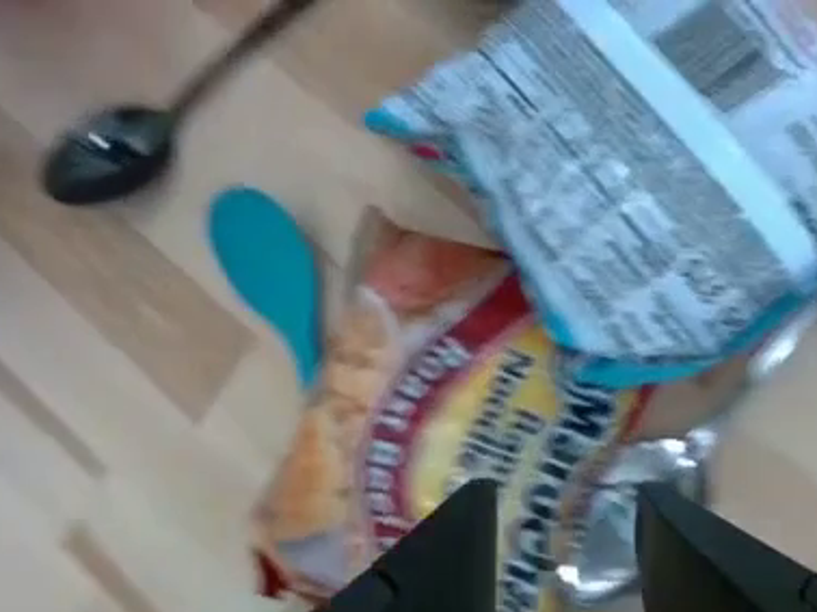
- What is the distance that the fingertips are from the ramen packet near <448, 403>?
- 9.9 cm
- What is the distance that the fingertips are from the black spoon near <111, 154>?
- 25.2 cm
